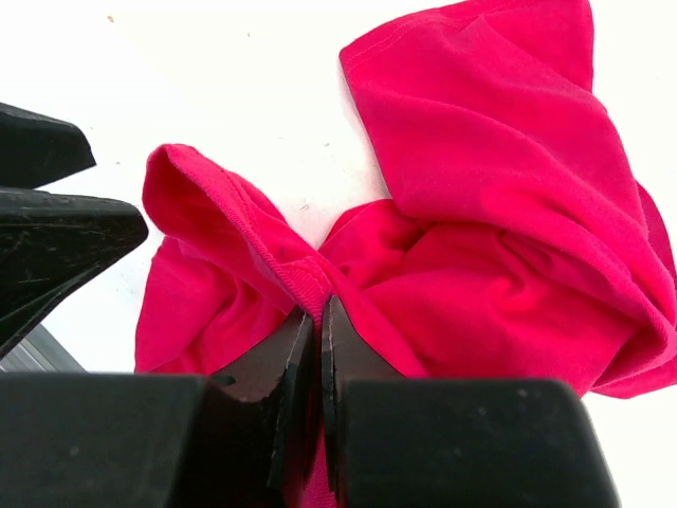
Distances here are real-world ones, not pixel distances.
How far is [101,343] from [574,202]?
0.321 meters

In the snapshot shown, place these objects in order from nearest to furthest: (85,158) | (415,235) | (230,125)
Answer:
(85,158) < (415,235) < (230,125)

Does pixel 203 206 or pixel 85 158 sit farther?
pixel 203 206

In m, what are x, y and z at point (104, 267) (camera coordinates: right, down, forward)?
(-0.068, 0.002, 0.120)

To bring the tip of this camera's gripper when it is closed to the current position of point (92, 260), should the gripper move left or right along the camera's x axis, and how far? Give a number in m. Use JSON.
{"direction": "left", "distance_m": 0.062}

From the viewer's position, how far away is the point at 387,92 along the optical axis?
0.239 m

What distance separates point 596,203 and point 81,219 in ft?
0.571

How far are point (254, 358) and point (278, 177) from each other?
0.215 m

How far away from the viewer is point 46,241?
0.328 ft

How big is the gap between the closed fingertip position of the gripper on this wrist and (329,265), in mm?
22

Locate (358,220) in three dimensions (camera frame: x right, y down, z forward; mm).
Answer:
(11, -24, 249)

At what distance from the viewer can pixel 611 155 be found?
0.188m

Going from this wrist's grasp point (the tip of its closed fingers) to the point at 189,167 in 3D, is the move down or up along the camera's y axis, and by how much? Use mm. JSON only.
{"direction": "up", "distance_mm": 51}

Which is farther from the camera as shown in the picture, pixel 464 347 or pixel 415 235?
pixel 415 235

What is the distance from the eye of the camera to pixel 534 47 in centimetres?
24.9

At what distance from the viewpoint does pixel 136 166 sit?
30.1cm

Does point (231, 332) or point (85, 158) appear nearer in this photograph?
point (85, 158)

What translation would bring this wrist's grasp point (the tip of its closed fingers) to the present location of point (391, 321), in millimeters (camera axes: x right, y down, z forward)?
(31, 12, 46)

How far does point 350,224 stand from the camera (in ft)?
0.817

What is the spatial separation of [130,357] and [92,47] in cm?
23.1

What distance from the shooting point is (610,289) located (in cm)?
15.1

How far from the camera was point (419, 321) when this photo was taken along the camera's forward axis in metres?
0.192

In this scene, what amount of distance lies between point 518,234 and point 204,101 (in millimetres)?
233

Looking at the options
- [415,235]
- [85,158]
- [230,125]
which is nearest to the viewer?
[85,158]

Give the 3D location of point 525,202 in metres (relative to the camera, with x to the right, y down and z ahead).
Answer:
(0.075, -0.023, 0.167)

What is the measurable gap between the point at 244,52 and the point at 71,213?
0.752ft

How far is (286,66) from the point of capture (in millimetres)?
284
